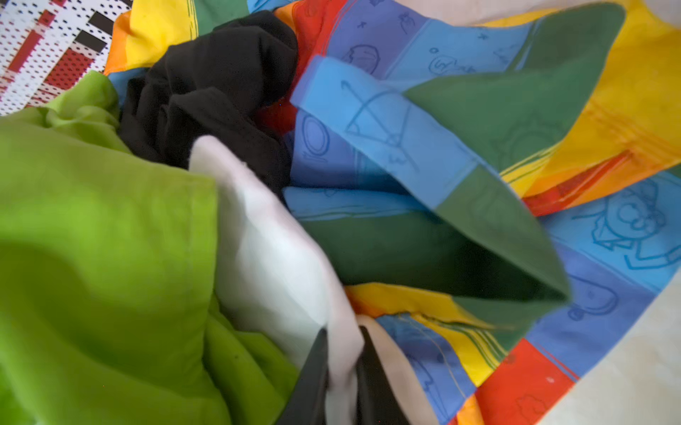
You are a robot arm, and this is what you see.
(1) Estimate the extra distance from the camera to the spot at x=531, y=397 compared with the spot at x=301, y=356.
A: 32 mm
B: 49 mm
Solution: A: 32 mm
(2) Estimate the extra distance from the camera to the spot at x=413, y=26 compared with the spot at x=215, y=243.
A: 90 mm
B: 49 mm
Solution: B: 49 mm
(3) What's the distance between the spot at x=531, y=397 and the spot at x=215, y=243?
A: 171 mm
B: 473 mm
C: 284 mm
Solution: A: 171 mm
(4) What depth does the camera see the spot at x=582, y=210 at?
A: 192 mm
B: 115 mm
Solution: B: 115 mm
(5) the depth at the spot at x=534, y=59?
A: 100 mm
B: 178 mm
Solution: A: 100 mm
